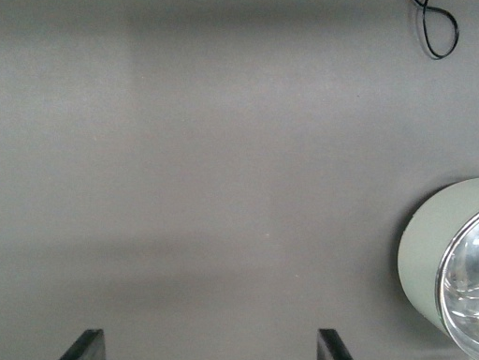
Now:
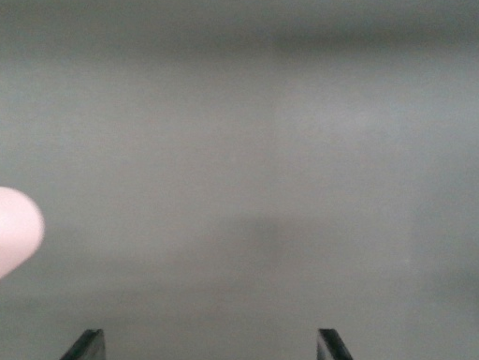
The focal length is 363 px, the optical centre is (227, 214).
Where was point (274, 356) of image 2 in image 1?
[147, 326]
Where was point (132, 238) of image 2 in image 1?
[4, 215]
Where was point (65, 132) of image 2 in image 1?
out of view
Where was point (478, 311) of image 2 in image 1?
[338, 284]
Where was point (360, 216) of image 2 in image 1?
[219, 193]
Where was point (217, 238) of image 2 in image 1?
[84, 215]
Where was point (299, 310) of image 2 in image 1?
[167, 283]
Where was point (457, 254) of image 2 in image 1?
[314, 230]
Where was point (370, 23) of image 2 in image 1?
[217, 4]
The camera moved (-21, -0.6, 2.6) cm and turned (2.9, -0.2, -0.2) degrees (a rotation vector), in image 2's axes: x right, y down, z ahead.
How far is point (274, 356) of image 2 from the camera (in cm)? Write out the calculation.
Same point in image 1: (147, 326)
Lens distortion: small
With the camera's turn undone = (147, 326) rotated by (-2.9, 0.2, 0.2) degrees = (147, 346)
Disparity in x = 147 - 274 = -127 px
Pixels from centre = 147 - 227 = -80 px
Depth = (focal length * move right - pixels from centre * move ahead) / disparity = (363 * (-21) - (-80) * 2.6) / (-127) = (-7623 - (-208)) / (-127) = -7415 / (-127) = 58.4 cm
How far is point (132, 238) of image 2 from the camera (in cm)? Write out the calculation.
Same point in image 1: (4, 215)
Lens distortion: small
With the camera's turn undone = (4, 215) rotated by (-2.9, 0.2, 0.2) degrees = (5, 233)
Disparity in x = 5 - 132 = -127 px
Pixels from centre = 5 - 227 = -222 px
Depth = (focal length * move right - pixels from centre * move ahead) / disparity = (363 * (-21) - (-222) * 2.6) / (-127) = (-7623 - (-577.2)) / (-127) = -7045.8 / (-127) = 55.5 cm
